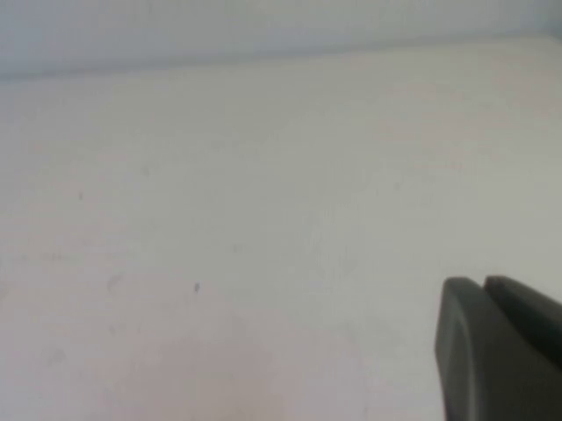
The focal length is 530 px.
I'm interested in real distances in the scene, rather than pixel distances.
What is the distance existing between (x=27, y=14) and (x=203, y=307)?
0.489 meters

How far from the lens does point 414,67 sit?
2.029 feet

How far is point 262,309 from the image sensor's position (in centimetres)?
33.7

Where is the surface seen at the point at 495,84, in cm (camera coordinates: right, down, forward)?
(22.7, -14.4, 56.4)

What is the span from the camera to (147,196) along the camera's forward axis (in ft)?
1.506

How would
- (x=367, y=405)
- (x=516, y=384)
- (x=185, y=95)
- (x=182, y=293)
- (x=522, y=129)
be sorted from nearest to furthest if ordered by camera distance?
(x=516, y=384) < (x=367, y=405) < (x=182, y=293) < (x=522, y=129) < (x=185, y=95)

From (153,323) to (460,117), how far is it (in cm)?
35.2

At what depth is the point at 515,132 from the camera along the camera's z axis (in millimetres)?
486

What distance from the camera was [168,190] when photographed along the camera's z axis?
464 millimetres

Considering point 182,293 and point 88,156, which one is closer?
point 182,293

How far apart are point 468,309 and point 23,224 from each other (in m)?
0.424

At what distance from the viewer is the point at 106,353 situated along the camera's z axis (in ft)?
1.054

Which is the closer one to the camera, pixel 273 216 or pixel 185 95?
pixel 273 216

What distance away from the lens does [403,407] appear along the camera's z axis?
0.272 metres

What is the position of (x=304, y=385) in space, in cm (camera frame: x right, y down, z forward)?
(1.3, 8.8, 28.8)

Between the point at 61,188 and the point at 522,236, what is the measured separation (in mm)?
383

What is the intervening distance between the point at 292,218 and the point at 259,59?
0.325 meters

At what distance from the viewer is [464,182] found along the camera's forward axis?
429 millimetres

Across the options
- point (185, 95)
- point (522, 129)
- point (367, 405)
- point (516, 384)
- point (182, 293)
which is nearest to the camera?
point (516, 384)

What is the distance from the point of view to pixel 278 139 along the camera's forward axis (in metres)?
0.520

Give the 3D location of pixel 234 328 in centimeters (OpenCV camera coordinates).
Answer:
(-2.7, 6.5, 32.7)

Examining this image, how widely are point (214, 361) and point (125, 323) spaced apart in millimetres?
71
